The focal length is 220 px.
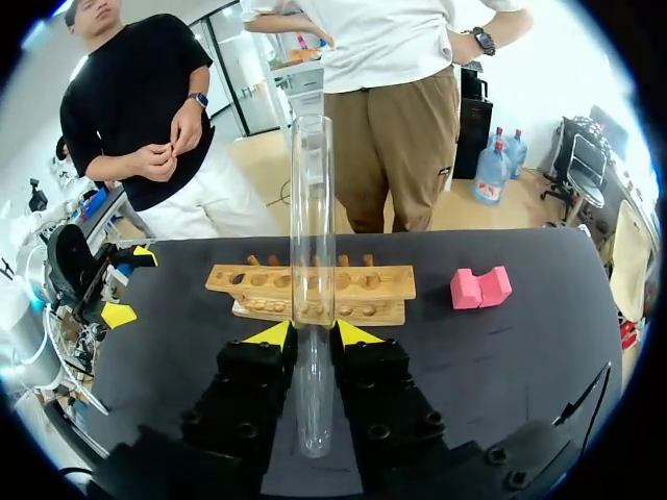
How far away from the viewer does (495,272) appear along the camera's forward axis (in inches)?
8.87

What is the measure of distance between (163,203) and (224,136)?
10.865 ft

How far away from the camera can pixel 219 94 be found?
104.66 inches

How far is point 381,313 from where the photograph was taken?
9.97 inches

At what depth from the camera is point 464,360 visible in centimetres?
19.9

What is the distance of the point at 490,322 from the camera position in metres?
0.22

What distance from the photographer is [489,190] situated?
3.821 feet

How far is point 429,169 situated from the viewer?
51.1 cm

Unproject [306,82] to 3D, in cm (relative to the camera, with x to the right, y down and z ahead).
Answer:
(-10.5, -123.3, 136.3)

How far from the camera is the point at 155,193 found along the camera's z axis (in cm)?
48.6

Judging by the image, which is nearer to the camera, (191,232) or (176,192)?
(176,192)

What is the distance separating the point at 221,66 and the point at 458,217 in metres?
3.50

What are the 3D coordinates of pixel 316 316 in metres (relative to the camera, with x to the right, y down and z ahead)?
(-0.002, 0.033, 0.096)

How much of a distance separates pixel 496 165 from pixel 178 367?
1.75m

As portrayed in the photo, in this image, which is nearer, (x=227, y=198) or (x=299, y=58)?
(x=227, y=198)

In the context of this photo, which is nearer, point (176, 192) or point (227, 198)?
point (176, 192)

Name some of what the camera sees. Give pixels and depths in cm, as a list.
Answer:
- test tube (311,208): 9.7 cm

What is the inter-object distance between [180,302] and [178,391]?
0.16 m
